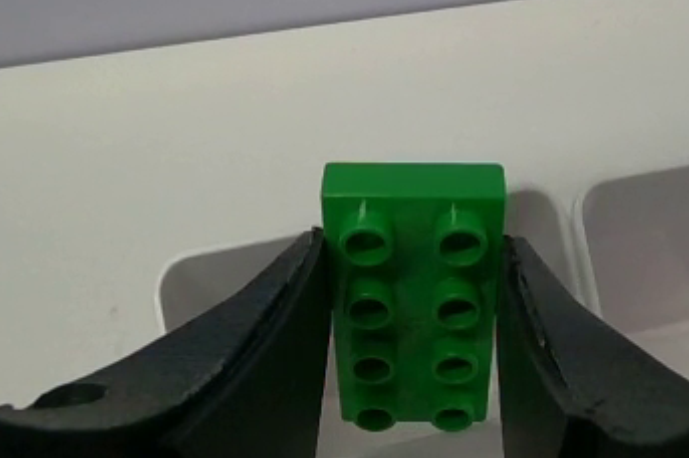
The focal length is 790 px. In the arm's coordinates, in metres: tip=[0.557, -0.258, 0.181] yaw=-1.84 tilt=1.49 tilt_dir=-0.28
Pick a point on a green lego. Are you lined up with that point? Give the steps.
Green lego: pixel (410, 227)
Spot straight below the gripper: (413, 250)
Gap right in the image ≈ -0.001 m
Gap up in the image ≈ -0.004 m
Image right, in the arm's axes = (cos(yaw), sin(yaw)) = (cos(-1.84), sin(-1.84)) = (-0.266, -0.964)
Image up, in the arm's axes = (-sin(yaw), cos(yaw)) = (0.964, -0.266)
Move = gap right × image right + gap up × image up = -0.001 × (-0.266, -0.964) + (-0.004) × (0.964, -0.266) = (-0.004, 0.002) m
Goal = tip + move = (0.557, -0.258) + (-0.004, 0.002) = (0.553, -0.256) m
Length of the move = √((-0.004)² + 0.002²) = 0.004 m
Lined up (within 0.02 m)? 0.004 < 0.02, so yes
